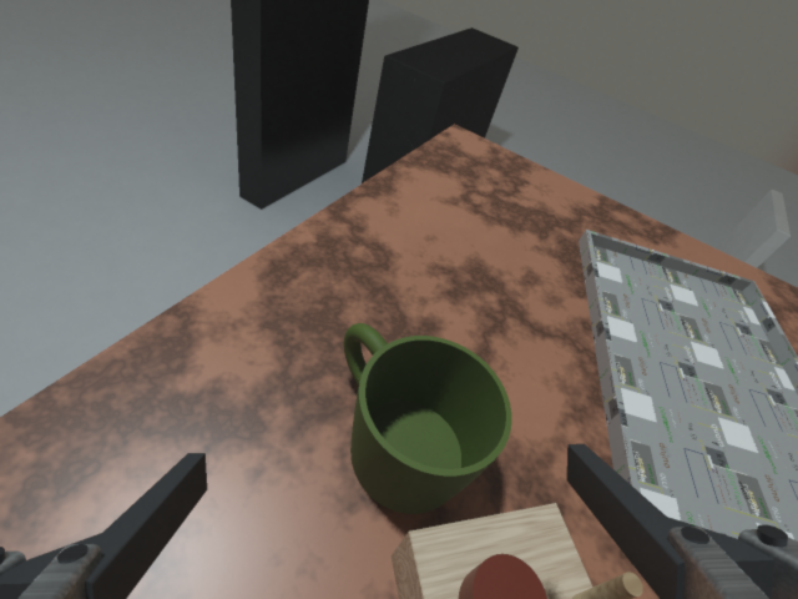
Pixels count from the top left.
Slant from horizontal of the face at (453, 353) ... 87 deg
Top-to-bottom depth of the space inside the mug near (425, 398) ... 0.05 m
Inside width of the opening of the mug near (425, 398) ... 0.07 m
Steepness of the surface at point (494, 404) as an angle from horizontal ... 88 deg
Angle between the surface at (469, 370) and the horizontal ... 88 deg
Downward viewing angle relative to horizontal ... 45 deg
